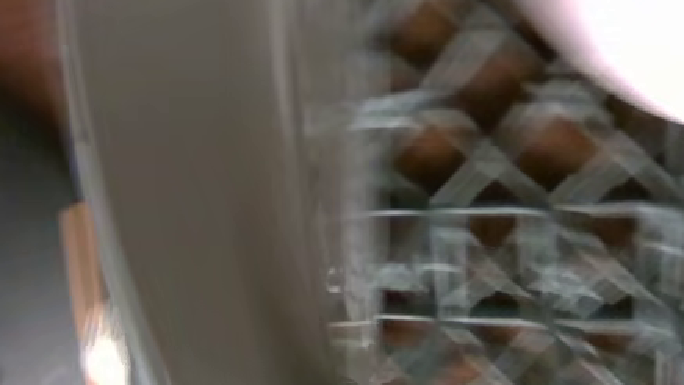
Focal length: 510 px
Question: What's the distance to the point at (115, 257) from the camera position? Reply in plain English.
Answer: It's about 33.0 centimetres away.

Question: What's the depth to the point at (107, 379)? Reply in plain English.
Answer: Approximately 36.1 centimetres.

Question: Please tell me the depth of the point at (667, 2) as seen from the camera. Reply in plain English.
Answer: Approximately 19.4 centimetres.

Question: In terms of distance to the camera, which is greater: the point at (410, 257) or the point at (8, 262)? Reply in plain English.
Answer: The point at (8, 262) is further away.

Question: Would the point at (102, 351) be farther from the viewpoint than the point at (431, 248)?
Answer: yes

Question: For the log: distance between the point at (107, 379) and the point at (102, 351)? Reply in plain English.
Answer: About 2.2 centimetres.

